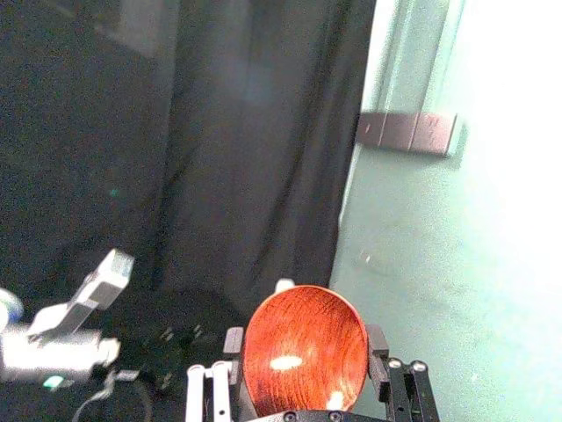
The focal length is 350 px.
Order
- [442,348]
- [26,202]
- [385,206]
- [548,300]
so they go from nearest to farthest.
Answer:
[548,300]
[26,202]
[442,348]
[385,206]

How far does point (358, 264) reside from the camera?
94.0 cm

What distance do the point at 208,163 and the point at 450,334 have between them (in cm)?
67.0

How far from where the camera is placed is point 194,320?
30.41 inches

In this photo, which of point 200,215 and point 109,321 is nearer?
point 109,321

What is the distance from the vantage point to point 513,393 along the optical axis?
64.6cm

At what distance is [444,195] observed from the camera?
2.523ft

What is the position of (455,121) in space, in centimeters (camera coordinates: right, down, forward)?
(37.2, -19.2, 73.1)

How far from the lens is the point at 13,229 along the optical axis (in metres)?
0.683

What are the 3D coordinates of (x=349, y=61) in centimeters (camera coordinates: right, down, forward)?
(17.9, -39.2, 90.1)

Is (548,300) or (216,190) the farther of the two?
(216,190)

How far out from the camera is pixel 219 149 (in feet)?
2.761

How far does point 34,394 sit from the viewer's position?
483mm

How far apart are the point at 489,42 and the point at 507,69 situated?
7.5cm

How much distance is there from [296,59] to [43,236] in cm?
69.2

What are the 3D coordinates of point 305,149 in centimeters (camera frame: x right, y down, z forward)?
(6.6, -16.8, 92.8)

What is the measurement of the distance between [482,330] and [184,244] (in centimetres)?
68.6

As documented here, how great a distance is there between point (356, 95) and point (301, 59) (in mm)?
175

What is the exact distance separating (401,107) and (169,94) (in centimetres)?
55.6

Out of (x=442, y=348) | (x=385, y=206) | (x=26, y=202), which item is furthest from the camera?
(x=385, y=206)

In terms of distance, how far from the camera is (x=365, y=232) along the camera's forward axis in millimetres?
929

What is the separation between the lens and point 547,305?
615 millimetres
